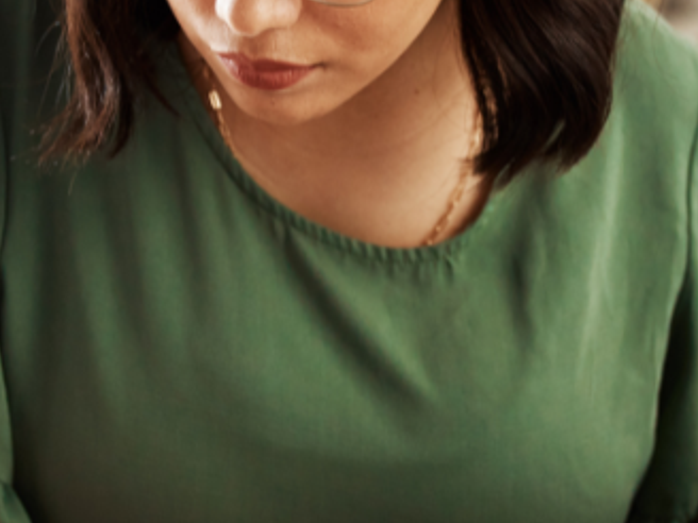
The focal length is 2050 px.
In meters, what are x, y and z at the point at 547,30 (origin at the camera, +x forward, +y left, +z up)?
(1.16, -0.11, 0.13)

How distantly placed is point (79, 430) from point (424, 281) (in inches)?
8.2

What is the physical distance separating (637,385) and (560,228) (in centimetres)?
11

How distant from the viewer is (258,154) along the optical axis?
1182mm

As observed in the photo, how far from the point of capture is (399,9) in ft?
3.38

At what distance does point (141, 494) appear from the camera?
113cm

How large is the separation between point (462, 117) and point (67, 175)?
241mm

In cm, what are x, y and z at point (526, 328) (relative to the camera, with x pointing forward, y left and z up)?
(117, -10, -4)

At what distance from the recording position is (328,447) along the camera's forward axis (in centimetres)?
114

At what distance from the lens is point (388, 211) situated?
118 cm

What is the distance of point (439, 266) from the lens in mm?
1168

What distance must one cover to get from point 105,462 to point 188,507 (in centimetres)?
5

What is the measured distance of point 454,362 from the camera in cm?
116

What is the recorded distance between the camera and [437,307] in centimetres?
116

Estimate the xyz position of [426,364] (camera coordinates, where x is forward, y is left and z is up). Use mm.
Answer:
(1153, -44, -58)

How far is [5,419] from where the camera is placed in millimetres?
1103

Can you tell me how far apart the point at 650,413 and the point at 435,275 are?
161 mm
